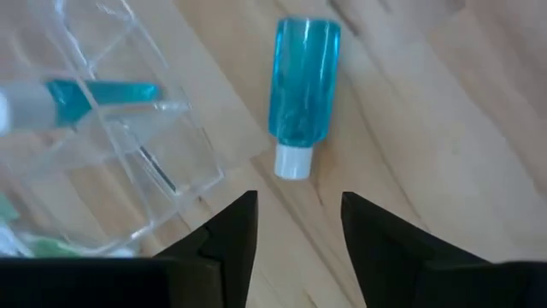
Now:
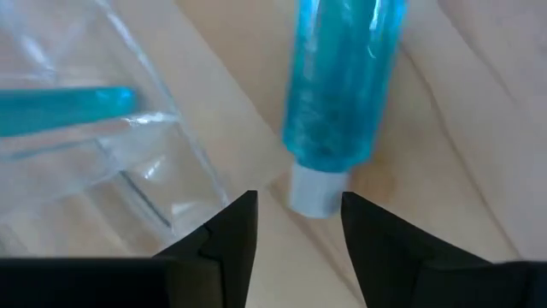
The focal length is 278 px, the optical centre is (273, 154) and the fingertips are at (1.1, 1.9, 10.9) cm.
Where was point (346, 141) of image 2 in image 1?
[311, 127]
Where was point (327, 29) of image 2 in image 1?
[295, 47]
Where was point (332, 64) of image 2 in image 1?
[299, 73]
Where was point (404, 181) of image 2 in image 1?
[343, 159]
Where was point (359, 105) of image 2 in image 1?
[317, 103]
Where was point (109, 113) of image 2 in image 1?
[141, 99]
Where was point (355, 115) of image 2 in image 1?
[315, 110]
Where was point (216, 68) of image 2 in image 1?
[220, 75]
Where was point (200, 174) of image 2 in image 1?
[202, 150]
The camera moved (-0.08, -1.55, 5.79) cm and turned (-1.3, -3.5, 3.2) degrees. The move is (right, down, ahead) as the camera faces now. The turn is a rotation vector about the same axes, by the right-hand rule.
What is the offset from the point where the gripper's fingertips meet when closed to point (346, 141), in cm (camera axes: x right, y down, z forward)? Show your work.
Match in image 1: (311, 127)
Lens distortion: small
Without the rotation = (311, 127) rotated by (1.3, 3.5, -3.2) degrees = (327, 118)
Parallax in y = 118 - 141 = -23 px
Pixels from centre = 118 - 154 = -36 px
Depth = (focal length × move down - pixels from centre × move ahead) / parallax = (278 × (-1.55) - (-36) × 5.79) / (-23) = (-430.9 - (-208.44)) / (-23) = -222.46 / (-23) = 9.7 cm
Right of the camera = (x - centre x) × depth / focal length = (346 - 273) × 9.7 / 278 = 2.5 cm
Down from the camera = (y - centre y) × depth / focal length = (141 - 154) × 9.7 / 278 = -0.5 cm
From the fingertips = (right, down, depth) - fingertips = (2.5, -0.5, 9.7) - (1.1, 1.9, 10.9) = (1.4, -2.4, -1.2) cm
Would the fingertips close on that exact spot? no
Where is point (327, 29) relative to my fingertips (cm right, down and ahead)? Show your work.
Match in image 1: (295, 47)
Lens distortion: small
Without the rotation = (295, 47) rotated by (1.3, 3.5, -3.2) degrees = (306, 37)
Parallax in x = 306 - 327 = -21 px
Pixels from centre = 306 - 273 = 33 px
Depth = (focal length × move right - pixels from centre × move ahead) / parallax = (278 × (-0.08) - 33 × 5.79) / (-21) = (-22.24 - 191.07) / (-21) = -213.31 / (-21) = 10.2 cm
Right of the camera = (x - centre x) × depth / focal length = (327 - 273) × 10.2 / 278 = 2.0 cm
Down from the camera = (y - centre y) × depth / focal length = (29 - 154) × 10.2 / 278 = -4.6 cm
From the fingertips = (right, down, depth) - fingertips = (2.0, -4.6, 10.2) - (1.1, 1.9, 10.9) = (0.9, -6.5, -0.7) cm
Would the fingertips close on that exact spot? no
